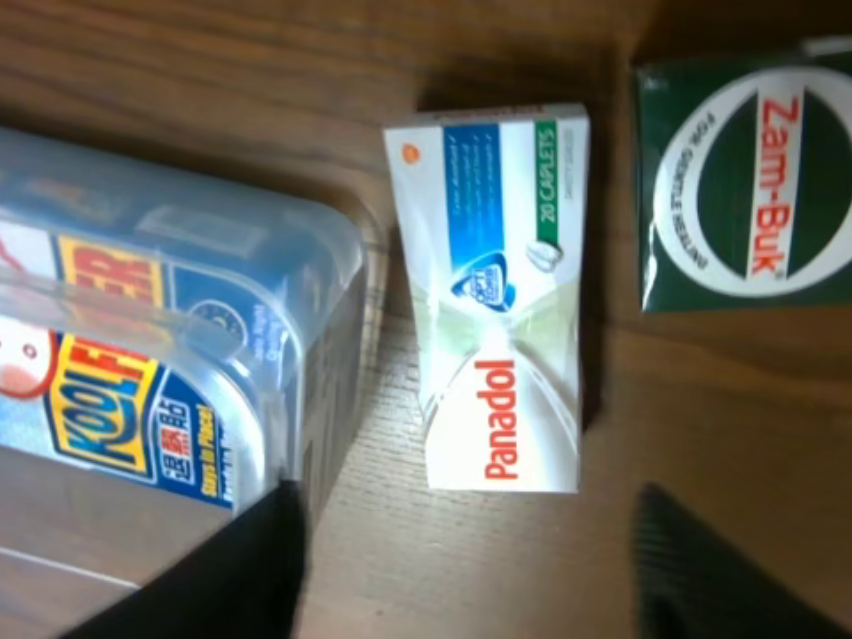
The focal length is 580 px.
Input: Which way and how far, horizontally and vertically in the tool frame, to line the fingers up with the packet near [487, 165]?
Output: 0.4 cm right, 4.5 cm up
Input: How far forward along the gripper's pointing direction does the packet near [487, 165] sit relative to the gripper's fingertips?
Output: 7.7 cm
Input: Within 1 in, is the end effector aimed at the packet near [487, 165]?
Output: no
